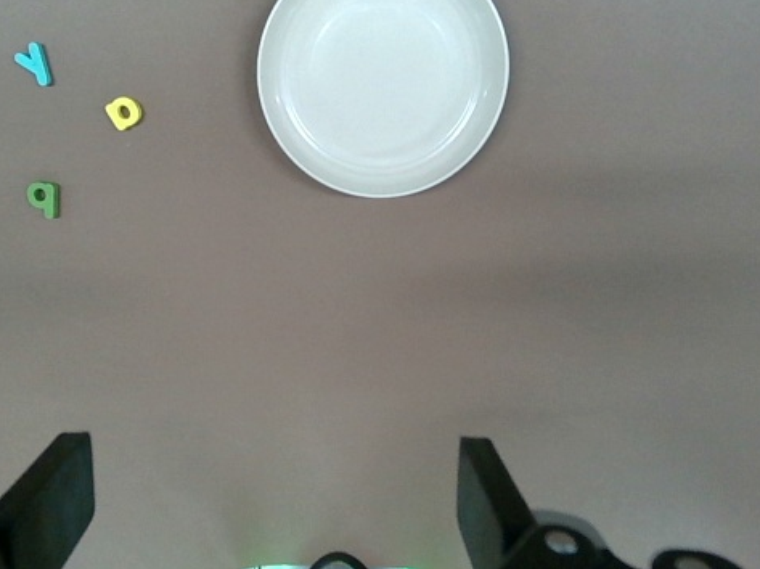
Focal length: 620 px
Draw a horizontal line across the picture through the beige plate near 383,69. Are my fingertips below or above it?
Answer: below
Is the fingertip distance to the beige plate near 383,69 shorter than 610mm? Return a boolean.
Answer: true
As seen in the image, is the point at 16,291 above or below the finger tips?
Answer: above
